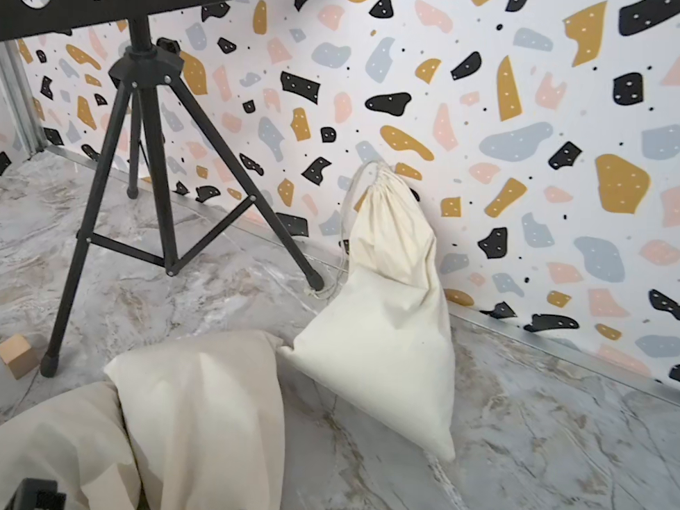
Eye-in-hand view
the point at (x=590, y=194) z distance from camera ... 53.4 cm
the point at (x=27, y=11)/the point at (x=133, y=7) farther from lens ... the point at (x=133, y=7)
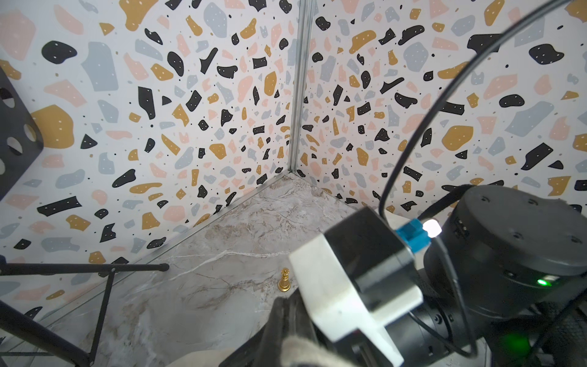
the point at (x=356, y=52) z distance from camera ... 58.4 cm
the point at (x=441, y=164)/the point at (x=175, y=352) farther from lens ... the point at (x=441, y=164)
